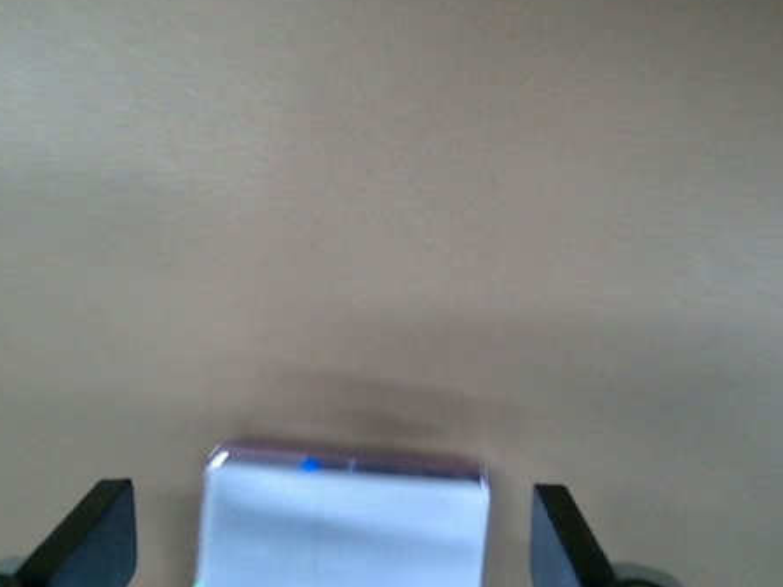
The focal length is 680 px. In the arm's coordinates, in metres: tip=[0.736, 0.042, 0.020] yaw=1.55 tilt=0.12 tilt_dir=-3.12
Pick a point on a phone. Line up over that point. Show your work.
Phone: at (344, 566)
Going straight down, the gripper lands at: (342, 486)
Error right in the image ~ 0.000 m
Error up in the image ~ -0.022 m
Image right, in the arm's axes = (cos(yaw), sin(yaw)) = (cos(1.55), sin(1.55)) = (0.021, 1.000)
Image up, in the arm's axes = (-sin(yaw), cos(yaw)) = (-1.000, 0.021)
Move = error right * image right + error up * image up = 0.000 * (0.021, 1.000) + (-0.022) * (-1.000, 0.021) = (0.022, 0.000) m
Target = tip + move = (0.736, 0.042) + (0.022, 0.000) = (0.758, 0.042) m
Length of the move = sqrt(0.022**2 + 0.000**2) = 0.022 m
Lined up already (within 0.02 m)? 0.022 >= 0.02, so no
